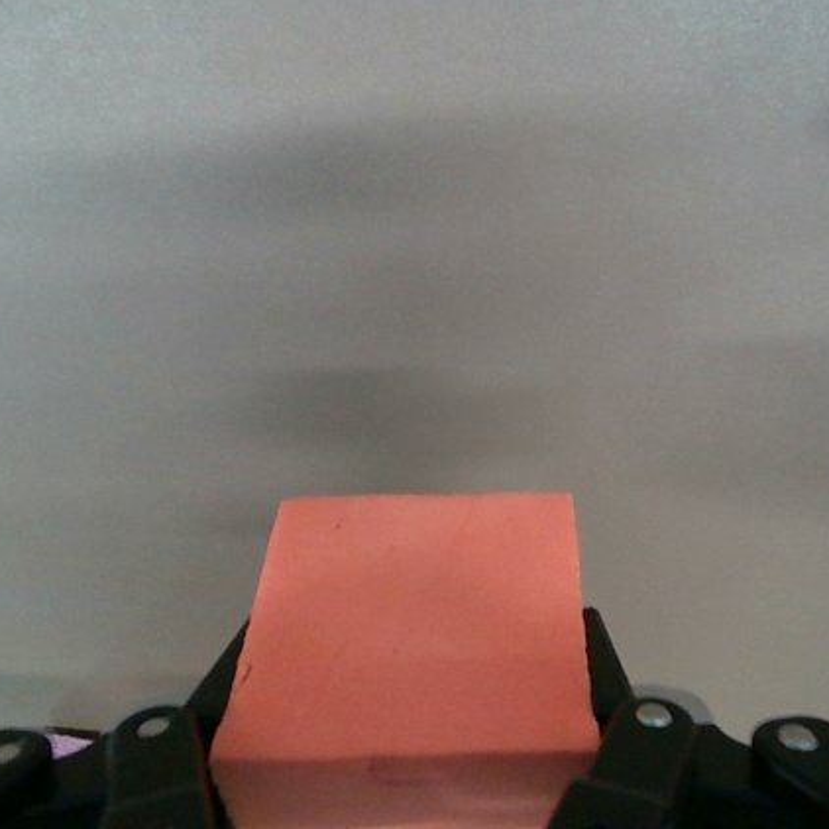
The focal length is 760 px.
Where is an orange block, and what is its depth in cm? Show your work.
Position in the image: (413, 686)
Edge pixels: (240, 662), (584, 662)
Size in the image = 584 − 240 = 344 px
Real size ≈ 6.0 cm
Depth = focal length × real size / size in the image = 760 × 6.0 / 344 = 13.3 cm
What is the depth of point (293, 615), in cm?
13.9
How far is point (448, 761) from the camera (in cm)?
11.7
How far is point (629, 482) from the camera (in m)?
0.311
